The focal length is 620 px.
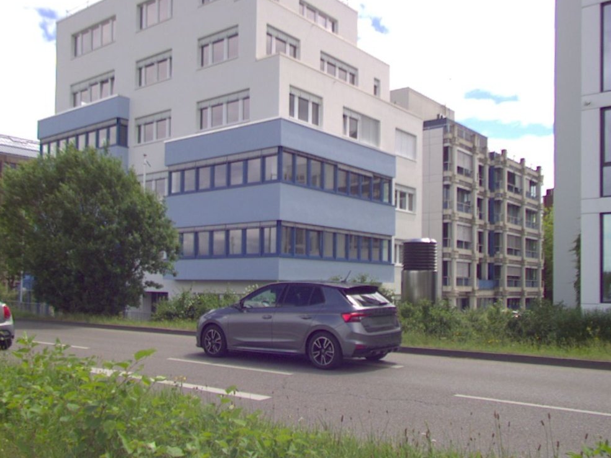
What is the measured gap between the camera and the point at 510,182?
241 ft

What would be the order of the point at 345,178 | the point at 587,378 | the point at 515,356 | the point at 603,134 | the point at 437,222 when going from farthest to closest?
the point at 437,222
the point at 345,178
the point at 603,134
the point at 515,356
the point at 587,378

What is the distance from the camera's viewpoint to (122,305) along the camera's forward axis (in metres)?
21.2

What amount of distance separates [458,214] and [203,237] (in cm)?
3010

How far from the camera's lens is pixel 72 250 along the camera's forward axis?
19899 millimetres

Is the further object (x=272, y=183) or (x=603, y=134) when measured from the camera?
(x=272, y=183)

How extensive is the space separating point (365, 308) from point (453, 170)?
52069mm

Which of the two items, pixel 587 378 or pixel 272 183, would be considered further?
pixel 272 183

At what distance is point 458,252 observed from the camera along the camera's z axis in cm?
5996

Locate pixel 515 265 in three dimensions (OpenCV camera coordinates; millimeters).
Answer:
(24650, 4241, 74206)

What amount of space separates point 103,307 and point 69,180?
4.45 meters

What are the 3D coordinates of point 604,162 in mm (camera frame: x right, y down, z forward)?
(10058, -2154, 21598)

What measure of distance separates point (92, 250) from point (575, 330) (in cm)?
1590

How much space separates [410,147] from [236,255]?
16.8 meters

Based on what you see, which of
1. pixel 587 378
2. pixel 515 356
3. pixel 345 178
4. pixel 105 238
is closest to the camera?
pixel 587 378

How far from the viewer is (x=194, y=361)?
36.2 ft

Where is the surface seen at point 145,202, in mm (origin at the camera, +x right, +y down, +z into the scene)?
(-5429, -883, 20768)

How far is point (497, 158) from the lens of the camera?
69.8m

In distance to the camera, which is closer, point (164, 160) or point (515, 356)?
point (515, 356)

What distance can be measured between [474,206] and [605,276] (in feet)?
139

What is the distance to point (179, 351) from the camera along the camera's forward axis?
12731mm

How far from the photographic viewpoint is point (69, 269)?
19477 mm

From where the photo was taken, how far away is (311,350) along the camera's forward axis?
10.1 metres
